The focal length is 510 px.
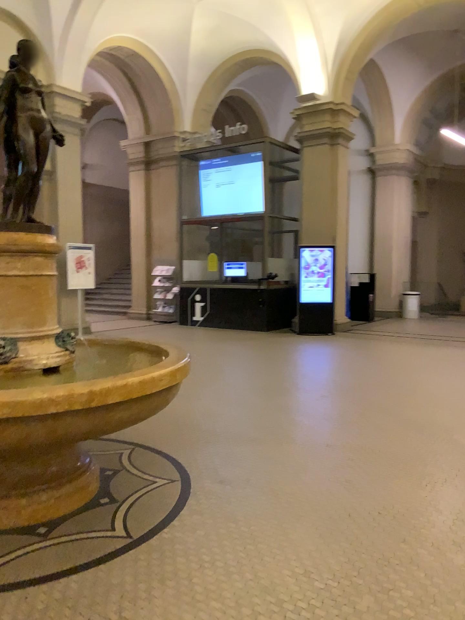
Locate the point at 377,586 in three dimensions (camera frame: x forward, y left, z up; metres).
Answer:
(2.10, -0.60, -1.16)

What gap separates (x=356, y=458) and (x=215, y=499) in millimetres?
1117

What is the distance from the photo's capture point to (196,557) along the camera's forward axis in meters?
2.30

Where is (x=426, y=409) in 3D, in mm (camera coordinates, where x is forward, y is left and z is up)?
(4570, -1733, -944)

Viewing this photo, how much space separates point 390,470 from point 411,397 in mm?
1846

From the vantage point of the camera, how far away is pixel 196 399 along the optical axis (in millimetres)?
4938

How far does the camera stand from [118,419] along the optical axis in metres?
2.44

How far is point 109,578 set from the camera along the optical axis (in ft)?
7.02

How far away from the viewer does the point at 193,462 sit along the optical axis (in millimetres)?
3426

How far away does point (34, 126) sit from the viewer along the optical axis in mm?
2836

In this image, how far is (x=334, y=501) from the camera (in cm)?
284

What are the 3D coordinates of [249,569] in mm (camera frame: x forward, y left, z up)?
(2213, -77, -1146)

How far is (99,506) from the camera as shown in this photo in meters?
2.79

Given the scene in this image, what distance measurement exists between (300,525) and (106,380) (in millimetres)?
1219

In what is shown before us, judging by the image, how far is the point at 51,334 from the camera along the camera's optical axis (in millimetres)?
2904

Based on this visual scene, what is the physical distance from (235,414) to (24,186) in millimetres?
2586

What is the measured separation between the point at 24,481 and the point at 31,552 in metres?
0.42

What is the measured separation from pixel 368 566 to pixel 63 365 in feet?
5.84
